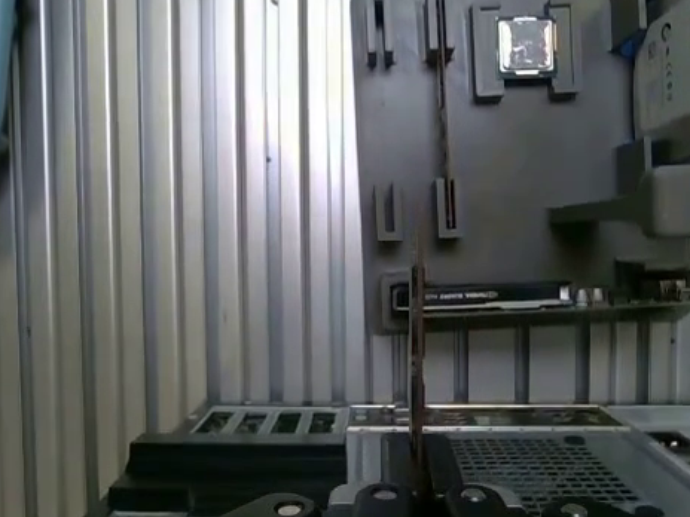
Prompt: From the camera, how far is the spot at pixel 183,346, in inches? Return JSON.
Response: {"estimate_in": 14.7}

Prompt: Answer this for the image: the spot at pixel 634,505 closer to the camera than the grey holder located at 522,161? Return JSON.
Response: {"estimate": true}

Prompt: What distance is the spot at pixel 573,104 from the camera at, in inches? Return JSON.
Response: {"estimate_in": 14.0}

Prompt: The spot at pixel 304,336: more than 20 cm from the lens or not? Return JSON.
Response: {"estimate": true}

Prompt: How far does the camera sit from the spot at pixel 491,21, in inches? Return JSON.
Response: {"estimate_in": 13.7}

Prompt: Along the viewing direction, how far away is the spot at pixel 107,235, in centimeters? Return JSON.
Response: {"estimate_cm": 37.3}

